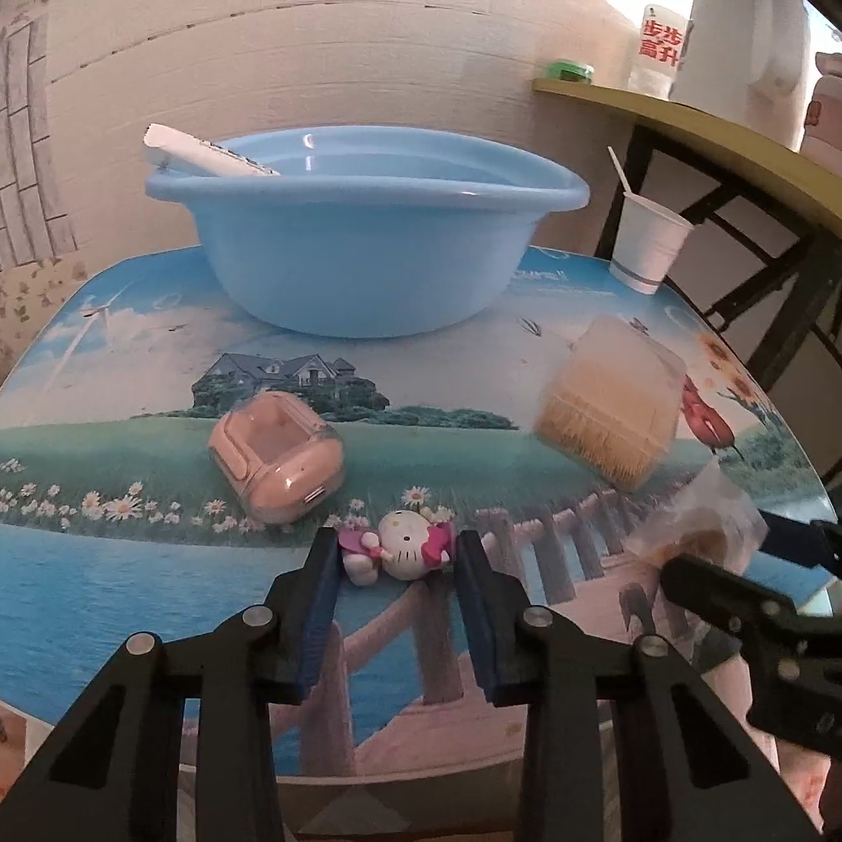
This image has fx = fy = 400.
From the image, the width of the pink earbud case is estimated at 3.9 cm.
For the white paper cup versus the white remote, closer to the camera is the white remote.
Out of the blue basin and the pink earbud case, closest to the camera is the pink earbud case.
